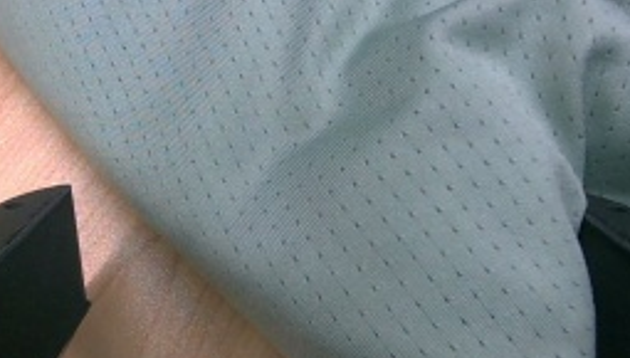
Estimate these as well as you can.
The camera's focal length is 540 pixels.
Subtracting the depth of the spot at pixel 389,277 from that of the spot at pixel 82,134 gives 2.3 cm.
Of the spot at pixel 542,354 and the spot at pixel 154,16, the one farther from the camera is the spot at pixel 154,16.
The depth at the spot at pixel 72,272 is 8.4 cm.
The z-distance from the camera to the spot at pixel 505,55 is 8.8 cm.
